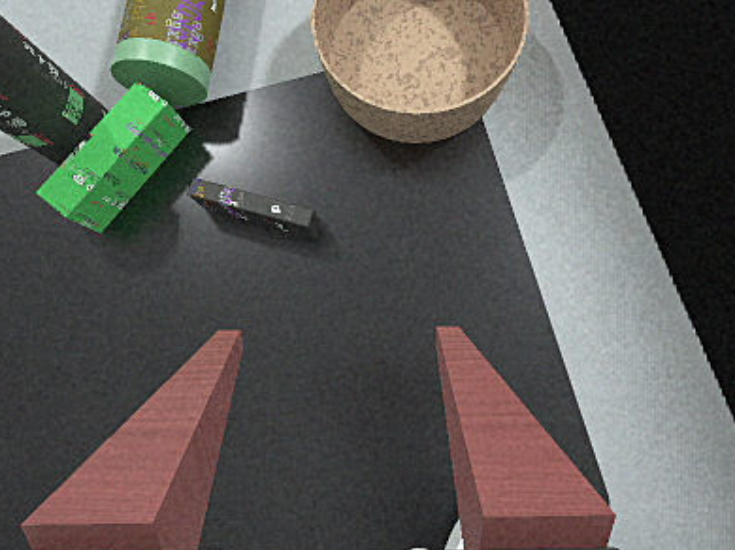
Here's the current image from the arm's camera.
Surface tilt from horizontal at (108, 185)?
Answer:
89°
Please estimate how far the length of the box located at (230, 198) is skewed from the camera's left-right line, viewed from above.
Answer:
16°
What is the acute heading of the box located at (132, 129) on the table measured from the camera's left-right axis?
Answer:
53°
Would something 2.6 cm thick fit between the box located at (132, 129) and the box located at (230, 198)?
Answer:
yep
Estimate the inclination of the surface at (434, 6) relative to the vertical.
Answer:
90°
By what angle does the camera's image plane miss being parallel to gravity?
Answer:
80°
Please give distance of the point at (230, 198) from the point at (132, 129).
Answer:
7.9 cm
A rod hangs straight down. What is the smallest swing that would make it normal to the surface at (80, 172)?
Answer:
0°
